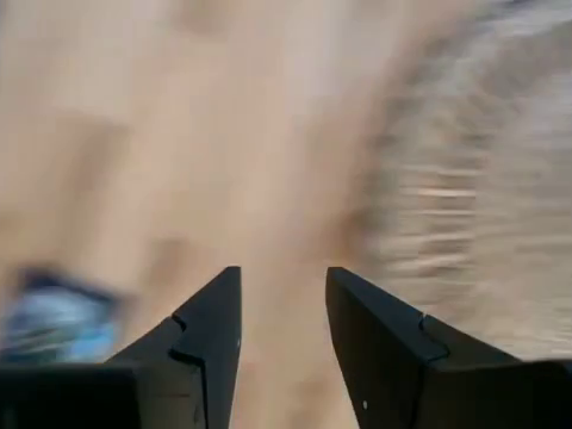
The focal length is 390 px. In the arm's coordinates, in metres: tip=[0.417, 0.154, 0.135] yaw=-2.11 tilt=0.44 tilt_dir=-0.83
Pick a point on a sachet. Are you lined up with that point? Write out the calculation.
Sachet: at (56, 322)
Going straight down, the gripper lands at: (242, 260)
Offset right in the image ≈ -0.108 m
Offset up in the image ≈ -0.036 m
Image right, in the arm's axes = (cos(yaw), sin(yaw)) = (cos(-2.11), sin(-2.11)) = (-0.513, -0.858)
Image up, in the arm's axes = (-sin(yaw), cos(yaw)) = (0.858, -0.513)
Move = offset right · image right + offset up · image up = -0.108 · (-0.513, -0.858) + (-0.036) · (0.858, -0.513) = (0.025, 0.111) m
Target = tip + move = (0.417, 0.154) + (0.025, 0.111) = (0.442, 0.265) m
Distance to move = √(0.025² + 0.111²) = 0.114 m
Lined up (within 0.02 m)? 0.114 ≥ 0.02, so no
